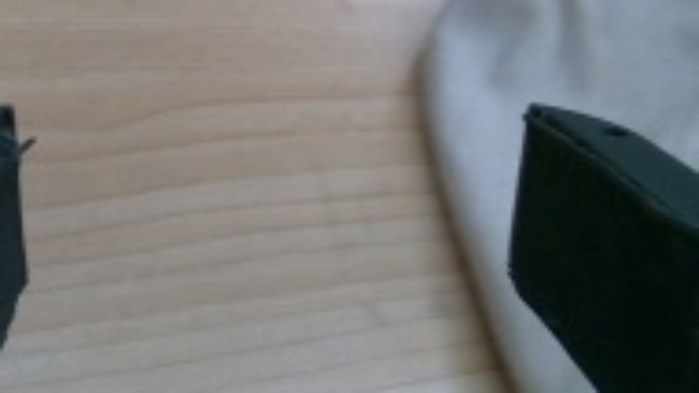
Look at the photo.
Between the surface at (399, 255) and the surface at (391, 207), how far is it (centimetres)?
The 3D distance between the surface at (391, 207) and the surface at (399, 255) comes to 1.3 centimetres.
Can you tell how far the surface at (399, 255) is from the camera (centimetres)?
The camera is separated from the surface at (399, 255) by 19.4 centimetres.
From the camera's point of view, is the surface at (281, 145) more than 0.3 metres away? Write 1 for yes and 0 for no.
0
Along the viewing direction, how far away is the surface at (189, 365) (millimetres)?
From the lens, the surface at (189, 365) is about 164 millimetres away.
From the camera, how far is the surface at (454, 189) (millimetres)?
The surface at (454, 189) sits 199 millimetres from the camera.
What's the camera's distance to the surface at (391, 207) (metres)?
The range from the camera to the surface at (391, 207) is 0.201 metres.
